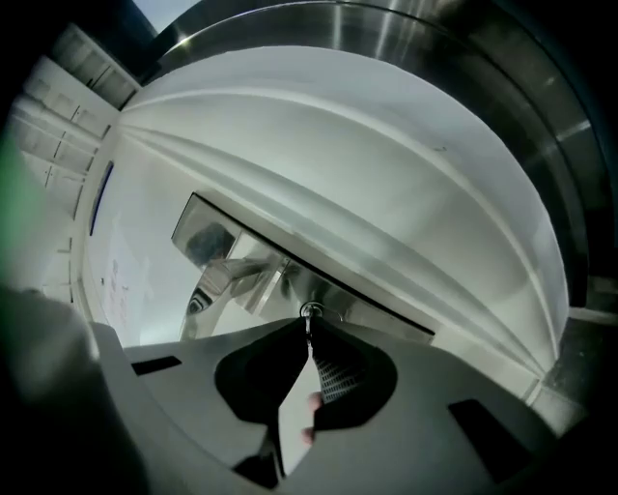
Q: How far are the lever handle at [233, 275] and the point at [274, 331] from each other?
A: Measured in 3D, the distance from the lever handle at [233, 275] to the point at [274, 331] is 44 mm.
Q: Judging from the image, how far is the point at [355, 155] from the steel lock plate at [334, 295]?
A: The Euclidean distance from the point at [355, 155] to the steel lock plate at [334, 295] measures 111 mm.
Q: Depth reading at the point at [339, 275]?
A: From the viewpoint of this photo, the point at [339, 275] is 128 mm away.
